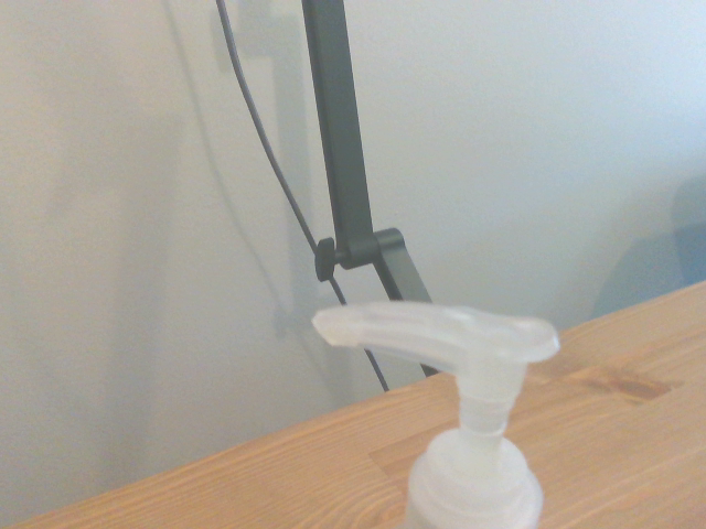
Query: How far is the surface at (218, 454) from me, looking through this camera? Report lengths in centimeters.
Result: roughly 36.3 centimetres
Query: Work out whether the surface at (642, 510) or the surface at (408, 47) is the more distant one.
Result: the surface at (408, 47)
Query: What's the distance to the surface at (51, 263) from the camera position? Report lengths in centimeters.
Result: roughly 56.2 centimetres
